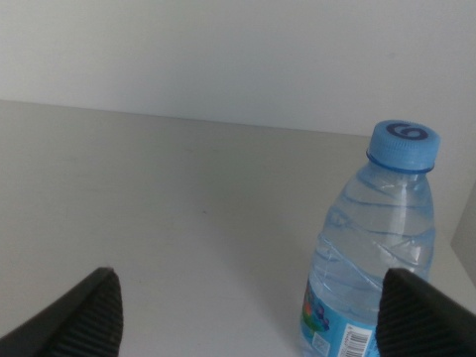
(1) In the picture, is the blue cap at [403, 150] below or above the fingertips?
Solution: In the picture, the blue cap at [403, 150] is above the fingertips.
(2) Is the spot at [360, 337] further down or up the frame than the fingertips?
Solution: In the frame, the spot at [360, 337] appears further down.
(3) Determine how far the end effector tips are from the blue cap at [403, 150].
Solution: I estimate 12.1 cm.
